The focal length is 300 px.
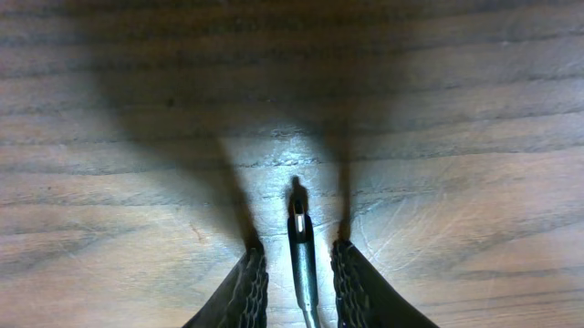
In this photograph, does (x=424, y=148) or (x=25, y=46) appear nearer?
(x=25, y=46)

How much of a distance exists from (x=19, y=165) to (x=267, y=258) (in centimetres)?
6.9

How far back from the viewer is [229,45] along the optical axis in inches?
2.05

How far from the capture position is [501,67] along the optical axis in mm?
58

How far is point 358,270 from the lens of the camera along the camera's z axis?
7.2cm

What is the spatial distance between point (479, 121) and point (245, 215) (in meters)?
0.062

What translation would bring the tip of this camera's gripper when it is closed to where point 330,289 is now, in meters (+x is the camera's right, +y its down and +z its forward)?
(0.016, 0.014, 0.019)

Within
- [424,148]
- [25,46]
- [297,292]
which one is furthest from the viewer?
[297,292]

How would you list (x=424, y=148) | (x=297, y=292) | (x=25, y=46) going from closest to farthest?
(x=25, y=46) < (x=424, y=148) < (x=297, y=292)

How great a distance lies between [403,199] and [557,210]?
0.052 meters

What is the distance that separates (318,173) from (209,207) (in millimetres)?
30

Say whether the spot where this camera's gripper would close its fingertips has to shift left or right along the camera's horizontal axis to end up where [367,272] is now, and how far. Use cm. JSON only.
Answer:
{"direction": "right", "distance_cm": 1.9}

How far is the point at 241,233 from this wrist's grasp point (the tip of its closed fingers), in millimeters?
21

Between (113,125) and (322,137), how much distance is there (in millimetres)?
44

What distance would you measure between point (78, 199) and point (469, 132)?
0.096m

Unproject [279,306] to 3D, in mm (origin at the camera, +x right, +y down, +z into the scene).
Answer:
(-4, 59, 120)

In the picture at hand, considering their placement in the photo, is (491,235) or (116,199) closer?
(116,199)

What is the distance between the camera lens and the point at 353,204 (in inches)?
3.22

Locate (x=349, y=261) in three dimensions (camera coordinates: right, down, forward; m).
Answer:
(0.016, 0.026, 0.078)

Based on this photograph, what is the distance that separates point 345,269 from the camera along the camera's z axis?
76 mm

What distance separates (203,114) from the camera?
6.1cm

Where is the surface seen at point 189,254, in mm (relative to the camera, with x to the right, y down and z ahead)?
(-31, 29, 92)

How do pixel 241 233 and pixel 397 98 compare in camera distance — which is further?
pixel 241 233

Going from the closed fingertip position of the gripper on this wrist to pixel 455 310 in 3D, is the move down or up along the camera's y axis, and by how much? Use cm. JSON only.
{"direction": "down", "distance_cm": 3.3}

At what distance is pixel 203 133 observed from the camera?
6.4 cm

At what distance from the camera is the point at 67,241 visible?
0.276 feet

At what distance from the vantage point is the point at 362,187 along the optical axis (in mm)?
78
